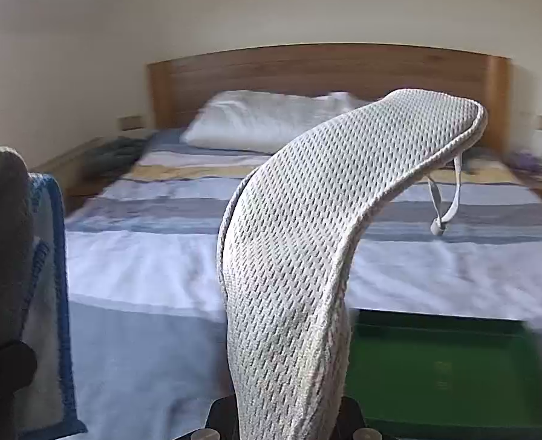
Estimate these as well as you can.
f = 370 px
Input: Between the green tray at (x=453, y=372) and the surface at (x=58, y=45), how much farther out is the latter in inches?
Output: Around 54.6 in deeper.
Input: Who's farther from the camera here, the surface at (x=424, y=330) or the wooden headboard at (x=326, y=67)?
Output: The wooden headboard at (x=326, y=67) is the farther one.
Input: depth of the surface at (x=282, y=420)
In inches, please.
Output: I'd estimate 2.6 in.
Input: Say the depth of the surface at (x=426, y=152). In inches, please.
Output: It's 3.4 in away.
Input: what depth is the surface at (x=475, y=113) at
In inches, please.
Output: 3.5 in or so.
Input: Work out which of the surface at (x=282, y=137) and the surface at (x=262, y=316) is closer to the camera.
Output: The surface at (x=262, y=316) is nearer.
